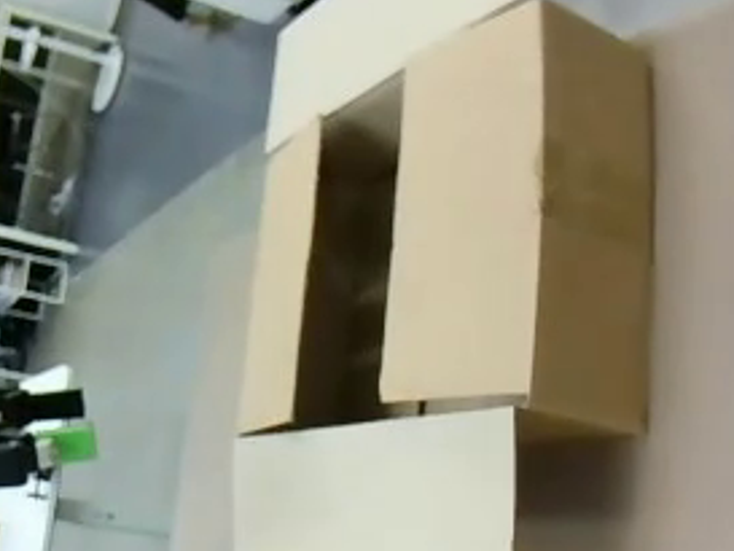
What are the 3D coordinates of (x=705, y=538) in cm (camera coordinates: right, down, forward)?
(19.2, 14.0, 51.1)

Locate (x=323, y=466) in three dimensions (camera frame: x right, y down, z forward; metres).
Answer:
(-0.029, 0.132, 0.672)

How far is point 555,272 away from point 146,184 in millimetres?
3857

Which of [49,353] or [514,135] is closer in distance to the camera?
[514,135]

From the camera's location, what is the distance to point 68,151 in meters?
5.013

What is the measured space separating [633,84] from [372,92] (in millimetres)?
199

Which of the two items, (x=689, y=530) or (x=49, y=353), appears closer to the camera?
(x=689, y=530)

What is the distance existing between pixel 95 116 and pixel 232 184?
2097mm

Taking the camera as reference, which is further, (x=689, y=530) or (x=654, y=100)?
(x=654, y=100)

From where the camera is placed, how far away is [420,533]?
566 millimetres

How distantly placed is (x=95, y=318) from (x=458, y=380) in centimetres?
403.5

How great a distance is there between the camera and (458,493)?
543 mm

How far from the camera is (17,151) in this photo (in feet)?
16.188

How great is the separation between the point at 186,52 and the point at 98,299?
120.5cm

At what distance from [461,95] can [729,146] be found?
0.171 meters

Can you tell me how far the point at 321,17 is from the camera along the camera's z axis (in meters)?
0.815

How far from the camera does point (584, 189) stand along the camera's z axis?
568 mm

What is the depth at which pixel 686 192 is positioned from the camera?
58.5cm

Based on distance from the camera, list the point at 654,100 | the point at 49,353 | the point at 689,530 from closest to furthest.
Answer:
1. the point at 689,530
2. the point at 654,100
3. the point at 49,353

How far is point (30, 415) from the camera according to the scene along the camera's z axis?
60.1 cm

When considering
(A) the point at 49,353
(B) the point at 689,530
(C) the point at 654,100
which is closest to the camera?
(B) the point at 689,530

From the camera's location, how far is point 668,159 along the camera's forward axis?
60.4 cm

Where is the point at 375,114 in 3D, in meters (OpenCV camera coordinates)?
(0.008, -0.124, 0.751)
